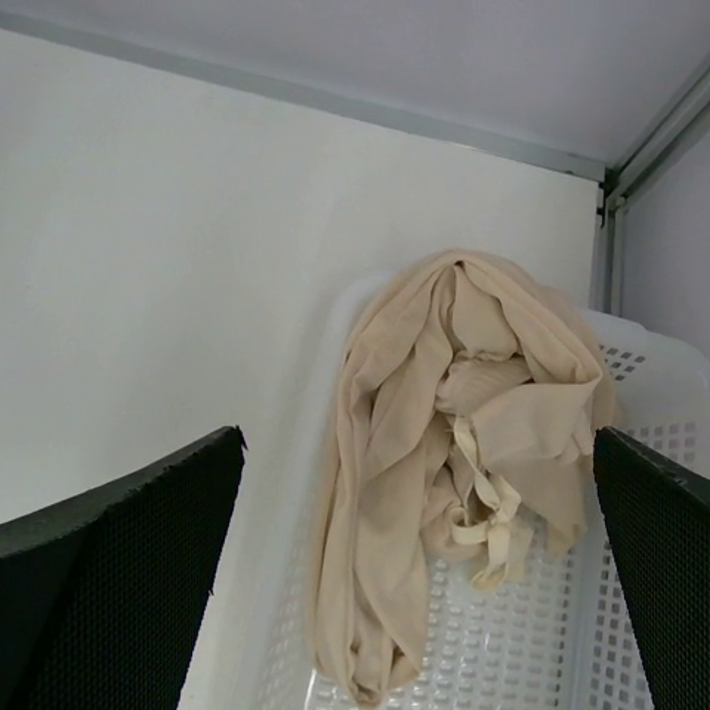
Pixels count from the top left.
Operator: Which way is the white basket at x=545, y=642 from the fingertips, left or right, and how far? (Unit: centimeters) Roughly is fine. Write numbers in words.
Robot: Nine centimetres right
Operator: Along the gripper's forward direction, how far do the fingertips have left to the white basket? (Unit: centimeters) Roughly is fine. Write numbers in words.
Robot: Three centimetres
